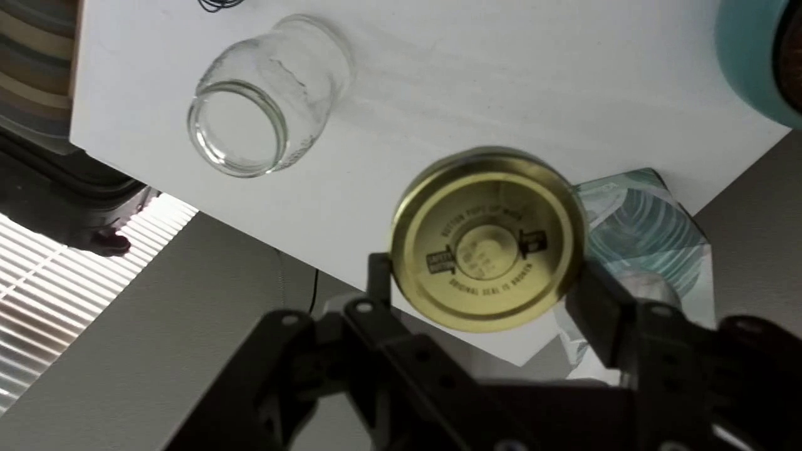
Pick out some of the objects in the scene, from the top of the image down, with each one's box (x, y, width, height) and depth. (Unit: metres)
- teal round container: [716, 0, 86, 128]; 0.309 m
- striped fabric: [0, 0, 78, 141]; 0.500 m
- clear glass jar: [188, 15, 167, 162]; 0.269 m
- black plastic object: [0, 133, 159, 123]; 0.808 m
- teal tissue box: [577, 168, 138, 159]; 0.355 m
- striped fabric: [0, 194, 196, 221]; 0.844 m

